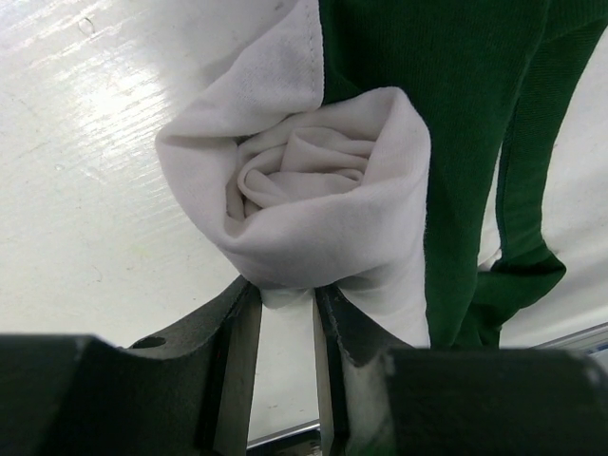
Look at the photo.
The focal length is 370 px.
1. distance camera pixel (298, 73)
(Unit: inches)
4.1 inches
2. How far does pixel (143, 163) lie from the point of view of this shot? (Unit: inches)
5.0 inches
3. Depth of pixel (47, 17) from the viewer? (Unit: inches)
3.5 inches
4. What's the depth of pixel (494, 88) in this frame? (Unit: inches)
5.0 inches
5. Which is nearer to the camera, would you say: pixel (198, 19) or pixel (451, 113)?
pixel (198, 19)
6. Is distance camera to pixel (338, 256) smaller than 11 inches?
yes
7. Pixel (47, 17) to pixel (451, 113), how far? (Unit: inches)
4.8 inches
